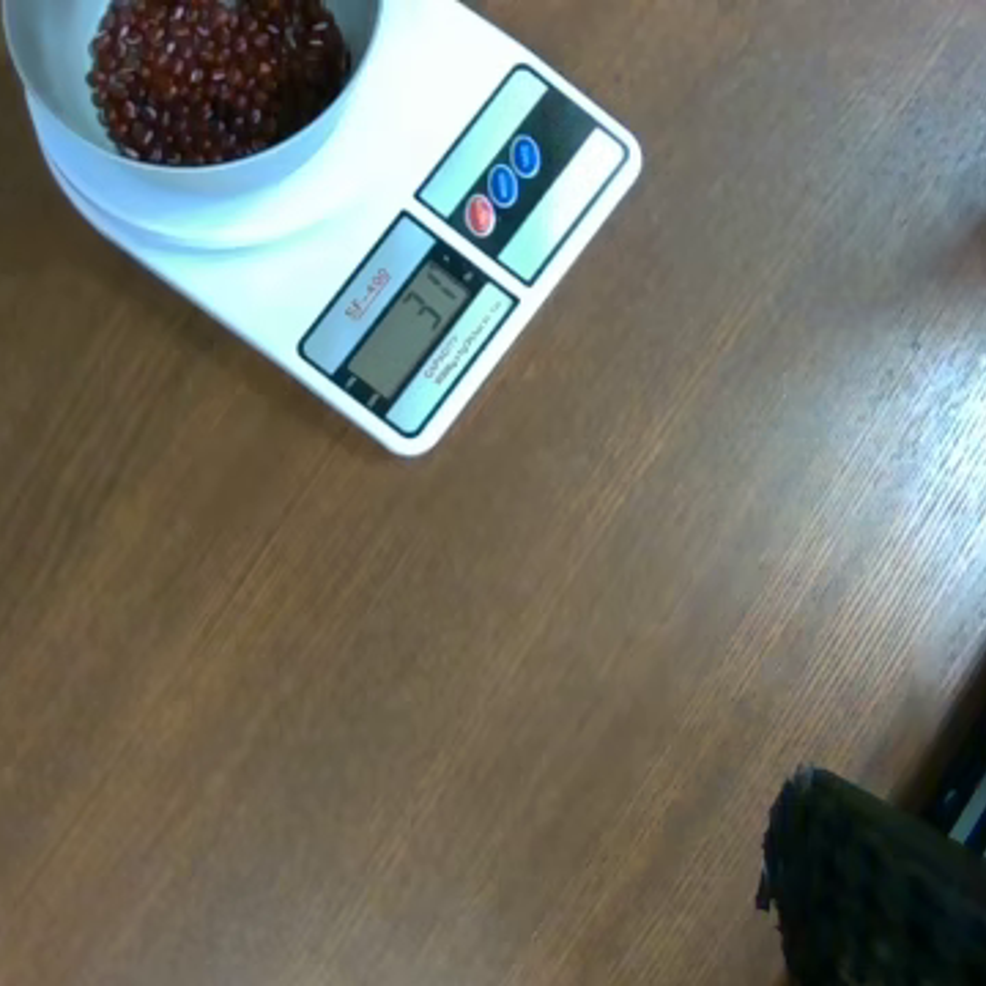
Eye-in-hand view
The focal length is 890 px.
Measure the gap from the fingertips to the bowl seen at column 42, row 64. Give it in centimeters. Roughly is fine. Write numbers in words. twenty-eight centimetres
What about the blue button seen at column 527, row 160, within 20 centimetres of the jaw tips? no
